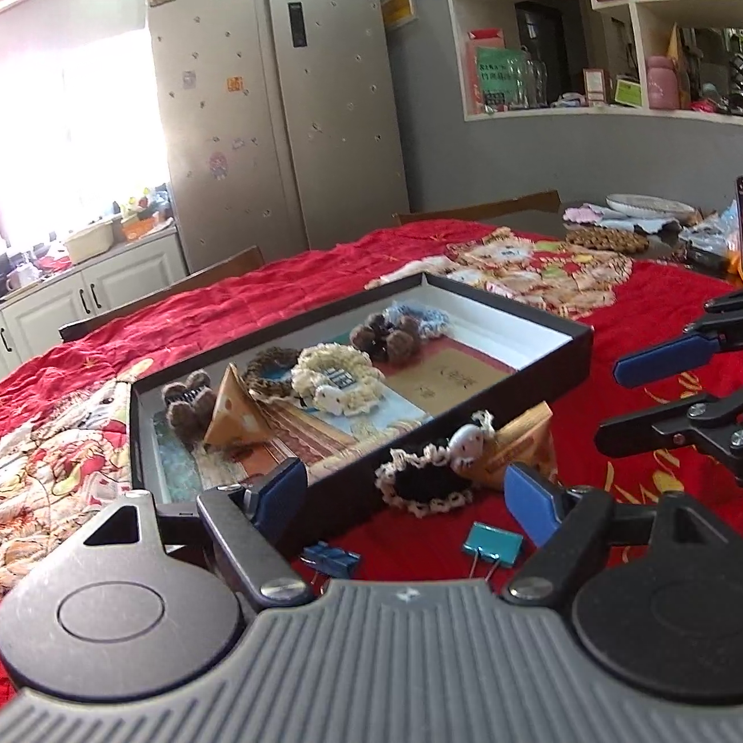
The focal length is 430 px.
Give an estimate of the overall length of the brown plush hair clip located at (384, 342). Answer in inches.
2.3 in

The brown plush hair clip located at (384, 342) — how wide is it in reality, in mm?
35 mm

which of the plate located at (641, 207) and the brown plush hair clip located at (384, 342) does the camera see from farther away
the plate

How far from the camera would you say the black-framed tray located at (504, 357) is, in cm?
34.2 cm

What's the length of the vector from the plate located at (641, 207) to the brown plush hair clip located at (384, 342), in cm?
75.4 cm

